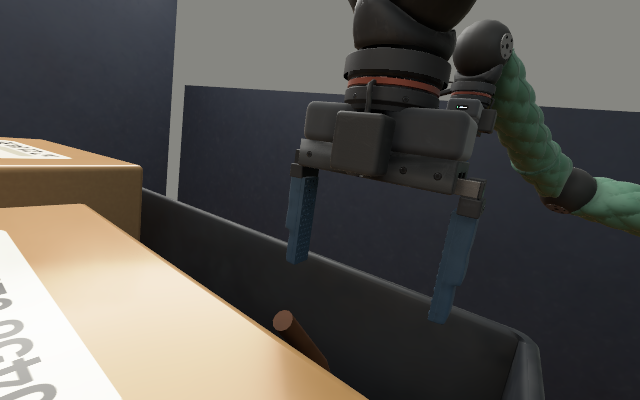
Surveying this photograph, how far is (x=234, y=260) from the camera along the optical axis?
17.39 inches

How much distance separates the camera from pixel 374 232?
1.925 meters

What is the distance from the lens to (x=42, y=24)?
1908 mm

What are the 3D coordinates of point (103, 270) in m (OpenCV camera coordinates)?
(-0.125, 0.041, 0.179)

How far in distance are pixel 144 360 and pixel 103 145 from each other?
274.9 centimetres

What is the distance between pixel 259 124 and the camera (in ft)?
7.758

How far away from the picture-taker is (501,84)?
523 mm

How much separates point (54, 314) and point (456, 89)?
56.4 centimetres

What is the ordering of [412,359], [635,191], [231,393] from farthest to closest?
1. [635,191]
2. [412,359]
3. [231,393]

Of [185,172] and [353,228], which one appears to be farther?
[185,172]

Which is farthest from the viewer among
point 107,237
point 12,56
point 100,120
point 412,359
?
point 100,120

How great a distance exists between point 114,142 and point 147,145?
0.253 meters

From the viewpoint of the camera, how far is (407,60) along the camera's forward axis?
177 mm

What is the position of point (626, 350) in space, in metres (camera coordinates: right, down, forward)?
(1.321, 0.649, 1.337)

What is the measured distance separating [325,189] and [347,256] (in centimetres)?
46.8

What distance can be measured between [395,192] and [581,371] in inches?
47.10

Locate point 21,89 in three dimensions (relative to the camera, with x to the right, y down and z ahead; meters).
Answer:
(-1.824, -0.675, 1.896)

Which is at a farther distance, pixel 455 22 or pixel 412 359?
pixel 412 359

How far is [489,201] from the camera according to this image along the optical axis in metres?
1.573

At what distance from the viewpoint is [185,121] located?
2.846 m

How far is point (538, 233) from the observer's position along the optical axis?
58.01 inches

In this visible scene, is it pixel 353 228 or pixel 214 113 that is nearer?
pixel 353 228

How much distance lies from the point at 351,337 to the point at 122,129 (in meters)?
2.693
